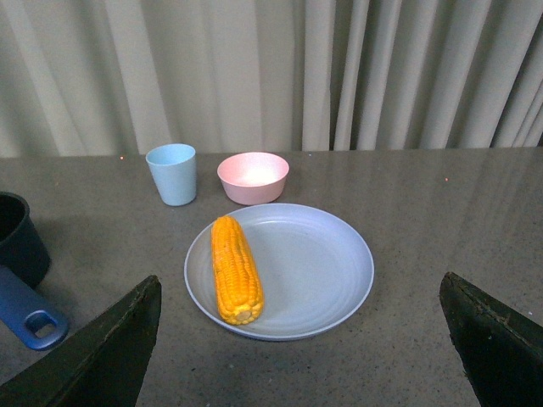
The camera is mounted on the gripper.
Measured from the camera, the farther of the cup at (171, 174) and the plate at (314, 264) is the cup.
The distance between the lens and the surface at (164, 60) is 613 mm.
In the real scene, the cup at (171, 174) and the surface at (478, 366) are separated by 474 mm, point to point.
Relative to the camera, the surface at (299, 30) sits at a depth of 607 mm.
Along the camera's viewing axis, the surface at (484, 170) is 637 mm out.
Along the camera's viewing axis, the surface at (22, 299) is 273 mm out.
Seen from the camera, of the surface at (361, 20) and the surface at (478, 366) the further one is the surface at (361, 20).
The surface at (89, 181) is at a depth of 613 mm.
